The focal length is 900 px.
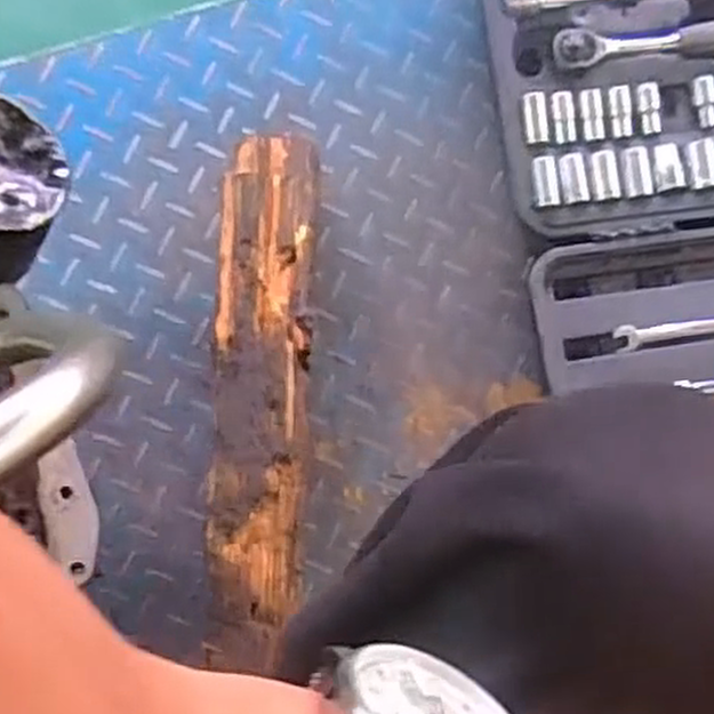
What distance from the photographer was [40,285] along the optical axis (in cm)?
74.3

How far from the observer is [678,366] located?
0.74 meters

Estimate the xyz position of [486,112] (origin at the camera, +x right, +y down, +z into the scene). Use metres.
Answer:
(0.111, -0.199, 0.806)

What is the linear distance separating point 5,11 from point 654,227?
4.451 feet

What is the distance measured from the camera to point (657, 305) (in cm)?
75.8

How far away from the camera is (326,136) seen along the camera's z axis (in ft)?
2.62

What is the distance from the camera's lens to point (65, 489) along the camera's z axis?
44.8cm

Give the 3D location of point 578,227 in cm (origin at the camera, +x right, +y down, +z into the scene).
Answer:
(18.3, -10.0, 75.7)

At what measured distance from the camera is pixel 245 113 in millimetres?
794

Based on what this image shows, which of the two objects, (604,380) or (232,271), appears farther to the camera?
(604,380)

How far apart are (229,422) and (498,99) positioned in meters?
0.35

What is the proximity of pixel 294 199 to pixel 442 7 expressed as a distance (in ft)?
0.80

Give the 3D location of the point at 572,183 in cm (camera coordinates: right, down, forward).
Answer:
(17.7, -13.6, 76.1)

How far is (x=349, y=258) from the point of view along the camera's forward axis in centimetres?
77.9

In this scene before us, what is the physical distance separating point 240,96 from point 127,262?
16.7 cm

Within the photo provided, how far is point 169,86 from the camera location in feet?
2.59

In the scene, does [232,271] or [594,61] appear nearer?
[232,271]

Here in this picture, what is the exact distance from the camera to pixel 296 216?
688mm

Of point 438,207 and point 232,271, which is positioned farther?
point 438,207

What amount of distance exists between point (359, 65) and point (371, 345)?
0.24 m

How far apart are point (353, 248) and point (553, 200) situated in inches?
6.61
